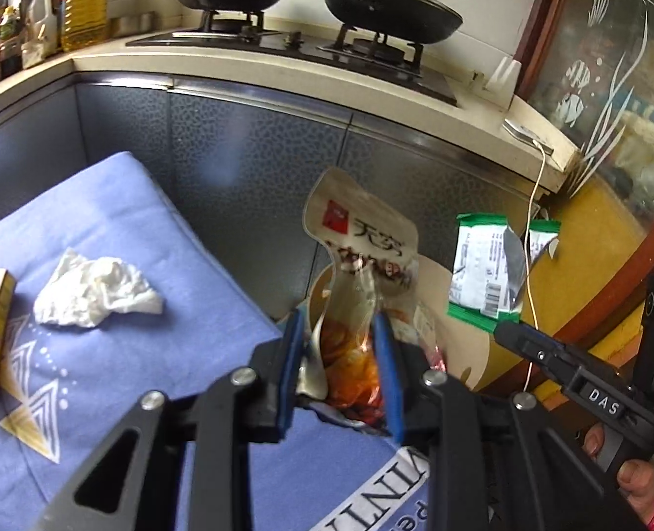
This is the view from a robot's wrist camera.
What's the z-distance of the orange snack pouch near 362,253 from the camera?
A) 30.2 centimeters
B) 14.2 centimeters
B
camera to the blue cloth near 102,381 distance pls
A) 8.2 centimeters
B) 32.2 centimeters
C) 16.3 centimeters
C
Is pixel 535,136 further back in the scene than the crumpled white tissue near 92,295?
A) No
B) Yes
B
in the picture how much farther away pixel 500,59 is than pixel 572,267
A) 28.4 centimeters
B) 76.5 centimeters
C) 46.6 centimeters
A
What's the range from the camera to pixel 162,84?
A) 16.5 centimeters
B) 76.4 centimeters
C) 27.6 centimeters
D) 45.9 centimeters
D
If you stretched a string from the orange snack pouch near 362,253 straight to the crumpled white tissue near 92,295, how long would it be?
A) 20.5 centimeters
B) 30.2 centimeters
A
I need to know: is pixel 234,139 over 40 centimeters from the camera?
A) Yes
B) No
A
